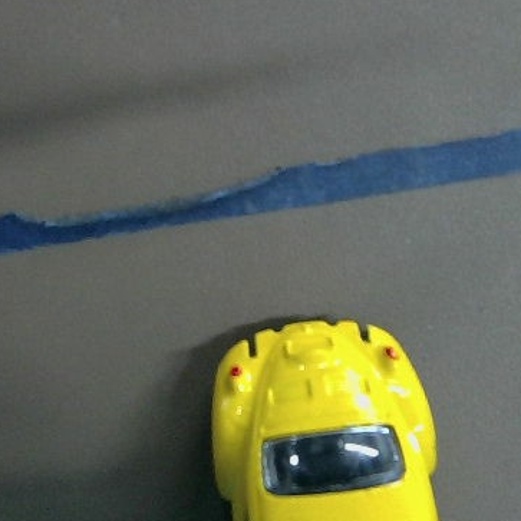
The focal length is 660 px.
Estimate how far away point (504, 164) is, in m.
0.151
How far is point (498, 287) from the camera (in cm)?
15.4
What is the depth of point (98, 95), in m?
0.152
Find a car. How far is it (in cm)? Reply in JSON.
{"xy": [325, 447], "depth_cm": 12.6}
